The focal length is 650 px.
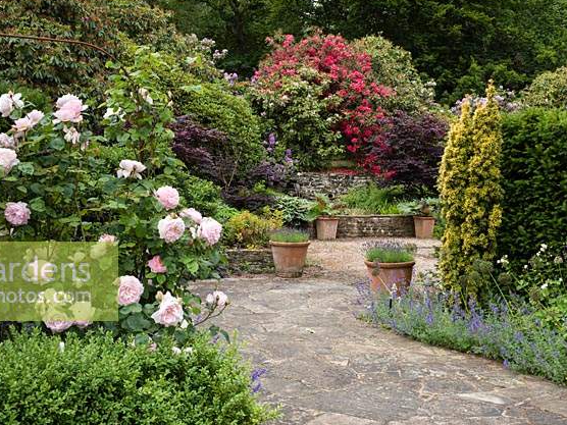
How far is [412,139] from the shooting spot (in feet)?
42.6

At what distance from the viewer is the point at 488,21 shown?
19.8 metres

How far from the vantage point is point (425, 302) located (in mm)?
5711

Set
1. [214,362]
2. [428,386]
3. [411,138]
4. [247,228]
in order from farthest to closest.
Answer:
[411,138] > [247,228] > [428,386] > [214,362]

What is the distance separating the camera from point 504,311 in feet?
17.4

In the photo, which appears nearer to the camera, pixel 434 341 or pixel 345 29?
pixel 434 341

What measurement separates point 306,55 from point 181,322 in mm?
13464

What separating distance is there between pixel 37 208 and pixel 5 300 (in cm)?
41

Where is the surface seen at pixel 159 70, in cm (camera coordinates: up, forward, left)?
(231, 1060, 202)

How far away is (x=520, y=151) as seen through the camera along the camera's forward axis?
5.88 meters

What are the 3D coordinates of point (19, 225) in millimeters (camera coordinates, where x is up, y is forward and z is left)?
(-57, 2769, 1128)

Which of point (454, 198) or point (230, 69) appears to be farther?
point (230, 69)

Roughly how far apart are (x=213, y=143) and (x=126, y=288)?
847 centimetres

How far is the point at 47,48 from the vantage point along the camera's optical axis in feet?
31.6

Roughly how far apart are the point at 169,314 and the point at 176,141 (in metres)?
7.93

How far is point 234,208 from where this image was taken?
1042 cm

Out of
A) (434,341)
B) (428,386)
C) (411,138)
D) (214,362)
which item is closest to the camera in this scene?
(214,362)

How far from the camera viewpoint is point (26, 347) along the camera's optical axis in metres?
2.30

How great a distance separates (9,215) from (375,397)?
96.6 inches

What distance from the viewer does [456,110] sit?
662 inches

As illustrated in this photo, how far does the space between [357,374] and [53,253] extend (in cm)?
248

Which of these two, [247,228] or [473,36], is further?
[473,36]

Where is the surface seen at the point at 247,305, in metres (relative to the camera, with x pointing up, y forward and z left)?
(-0.98, 6.80, 0.38)
